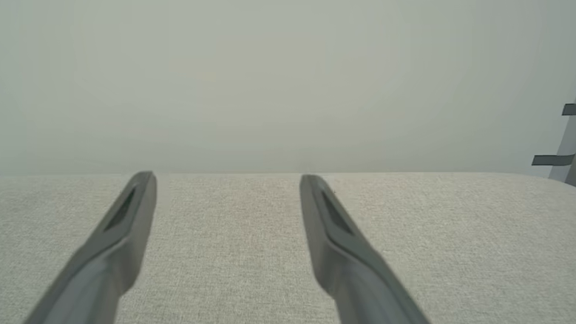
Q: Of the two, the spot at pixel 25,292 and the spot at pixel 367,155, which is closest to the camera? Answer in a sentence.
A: Between the spot at pixel 25,292 and the spot at pixel 367,155, the one closer to the camera is the spot at pixel 25,292.
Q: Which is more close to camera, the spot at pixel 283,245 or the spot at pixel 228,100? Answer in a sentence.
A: Comparing the spot at pixel 283,245 with the spot at pixel 228,100, the nearer to the camera is the spot at pixel 283,245.
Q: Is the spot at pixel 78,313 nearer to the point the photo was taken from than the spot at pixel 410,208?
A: Yes
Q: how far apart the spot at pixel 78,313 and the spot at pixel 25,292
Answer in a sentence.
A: The segment joining the spot at pixel 78,313 and the spot at pixel 25,292 has a length of 28.9 cm.
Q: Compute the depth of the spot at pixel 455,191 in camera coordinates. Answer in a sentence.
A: Seen from the camera, the spot at pixel 455,191 lies at a depth of 46.4 cm.
